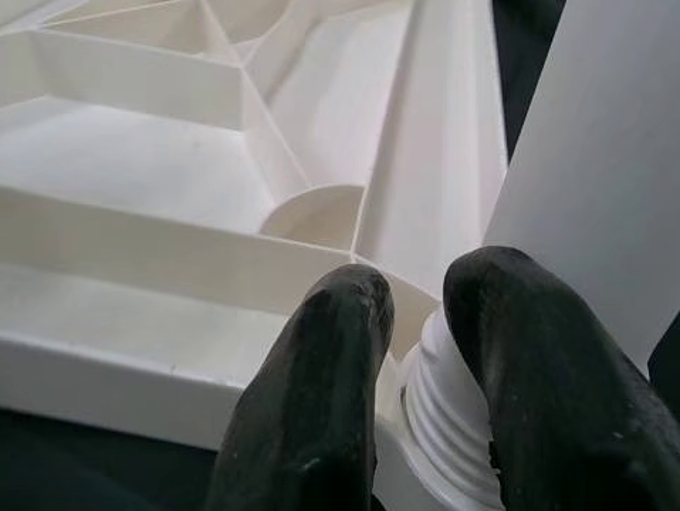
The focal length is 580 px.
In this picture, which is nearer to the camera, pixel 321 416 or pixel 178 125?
pixel 321 416

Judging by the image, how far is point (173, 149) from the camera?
0.205m

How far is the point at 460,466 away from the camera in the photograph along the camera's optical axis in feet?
0.344

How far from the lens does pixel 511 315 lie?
76 millimetres

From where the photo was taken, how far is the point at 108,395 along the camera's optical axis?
129mm

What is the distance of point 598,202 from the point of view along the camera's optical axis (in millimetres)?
80

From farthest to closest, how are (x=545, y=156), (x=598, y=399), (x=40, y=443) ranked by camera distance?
(x=40, y=443) → (x=545, y=156) → (x=598, y=399)

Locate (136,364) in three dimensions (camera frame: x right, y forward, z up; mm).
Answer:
(-43, 126, -23)

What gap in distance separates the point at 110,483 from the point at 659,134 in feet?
0.405

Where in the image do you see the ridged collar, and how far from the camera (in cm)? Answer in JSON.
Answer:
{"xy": [452, 419], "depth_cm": 10.4}

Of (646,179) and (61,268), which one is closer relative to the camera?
(646,179)

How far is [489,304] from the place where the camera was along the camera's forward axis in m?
0.083

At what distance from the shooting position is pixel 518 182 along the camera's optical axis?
0.307 feet

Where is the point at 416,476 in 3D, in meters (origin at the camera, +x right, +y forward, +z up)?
(0.014, 0.109, -0.041)

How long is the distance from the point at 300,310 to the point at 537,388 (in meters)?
0.033

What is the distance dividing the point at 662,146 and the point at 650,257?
0.018 meters

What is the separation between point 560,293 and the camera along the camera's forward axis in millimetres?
74

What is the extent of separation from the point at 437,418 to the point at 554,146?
5.3 cm
